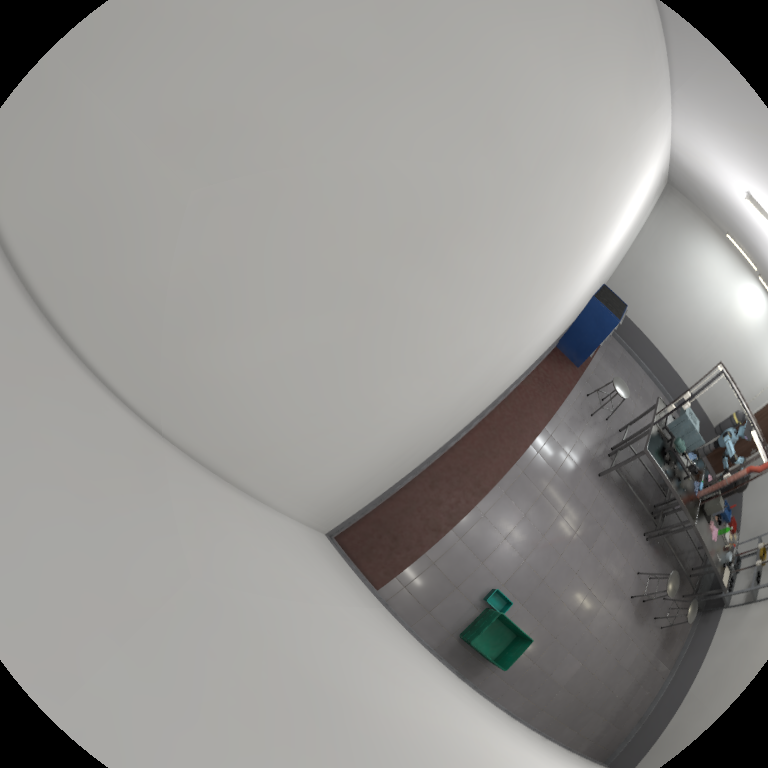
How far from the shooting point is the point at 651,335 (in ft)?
10.545

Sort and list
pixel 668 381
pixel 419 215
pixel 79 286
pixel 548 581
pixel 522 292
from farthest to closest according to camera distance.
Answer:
1. pixel 668 381
2. pixel 548 581
3. pixel 522 292
4. pixel 419 215
5. pixel 79 286

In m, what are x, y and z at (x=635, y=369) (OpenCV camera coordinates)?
(4.293, -0.247, 3.528)

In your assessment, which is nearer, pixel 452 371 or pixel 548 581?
pixel 452 371

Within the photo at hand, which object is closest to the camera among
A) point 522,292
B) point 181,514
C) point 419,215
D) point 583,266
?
point 181,514

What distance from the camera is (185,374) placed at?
162 mm

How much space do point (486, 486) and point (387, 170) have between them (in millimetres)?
2590

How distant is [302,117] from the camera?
0.298 ft

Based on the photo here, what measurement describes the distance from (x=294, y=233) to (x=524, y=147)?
0.249m

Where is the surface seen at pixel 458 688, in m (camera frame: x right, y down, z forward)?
(0.284, 1.159, 0.608)

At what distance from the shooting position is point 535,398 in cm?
291.8

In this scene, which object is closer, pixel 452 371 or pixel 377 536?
pixel 452 371

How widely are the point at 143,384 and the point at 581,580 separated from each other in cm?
329.3

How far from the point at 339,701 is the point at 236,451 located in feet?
0.842

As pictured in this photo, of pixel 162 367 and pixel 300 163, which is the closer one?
pixel 300 163

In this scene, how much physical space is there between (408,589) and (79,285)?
7.888ft

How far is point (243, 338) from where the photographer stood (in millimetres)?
179

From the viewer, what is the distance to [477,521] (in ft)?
7.061

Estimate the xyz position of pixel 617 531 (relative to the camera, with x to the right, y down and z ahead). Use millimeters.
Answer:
(2580, 1630, 2097)

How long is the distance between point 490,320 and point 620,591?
352.2 cm

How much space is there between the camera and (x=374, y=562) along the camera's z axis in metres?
1.902

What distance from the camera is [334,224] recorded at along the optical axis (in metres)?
0.159

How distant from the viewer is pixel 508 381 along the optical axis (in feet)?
6.154
